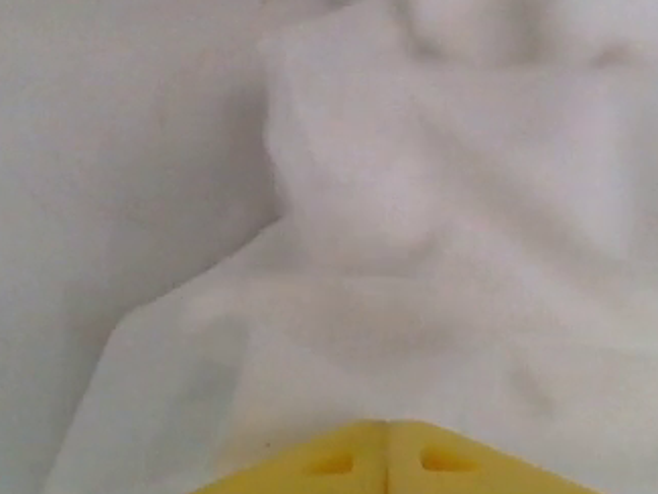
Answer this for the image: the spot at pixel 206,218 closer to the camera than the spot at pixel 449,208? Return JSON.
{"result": false}

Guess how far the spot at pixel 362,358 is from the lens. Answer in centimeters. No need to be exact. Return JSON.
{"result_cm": 16}

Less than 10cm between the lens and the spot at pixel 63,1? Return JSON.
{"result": false}

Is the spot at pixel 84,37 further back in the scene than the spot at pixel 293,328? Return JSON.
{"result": true}

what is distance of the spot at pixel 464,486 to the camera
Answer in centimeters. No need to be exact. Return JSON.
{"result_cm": 8}

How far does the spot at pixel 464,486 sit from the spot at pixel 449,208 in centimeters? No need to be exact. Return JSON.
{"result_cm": 9}

